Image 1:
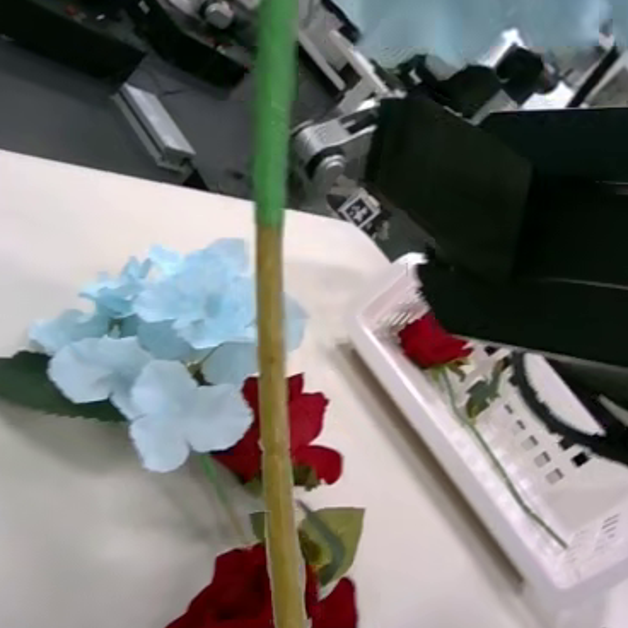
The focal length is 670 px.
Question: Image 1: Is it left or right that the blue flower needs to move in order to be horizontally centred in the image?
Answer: Right.

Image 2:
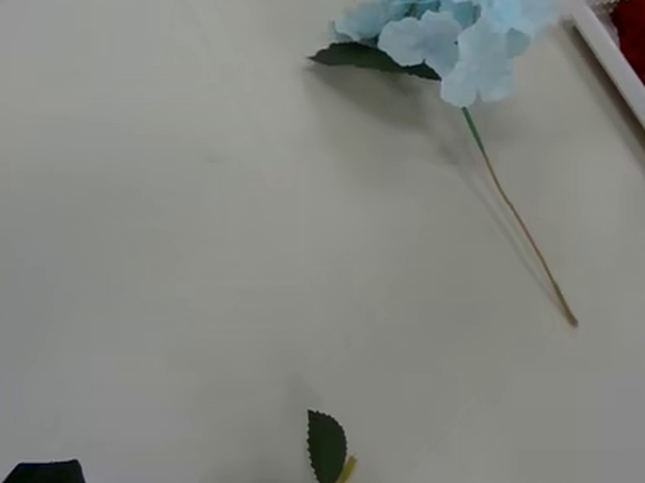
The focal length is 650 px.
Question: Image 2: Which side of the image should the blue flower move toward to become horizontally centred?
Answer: Left.

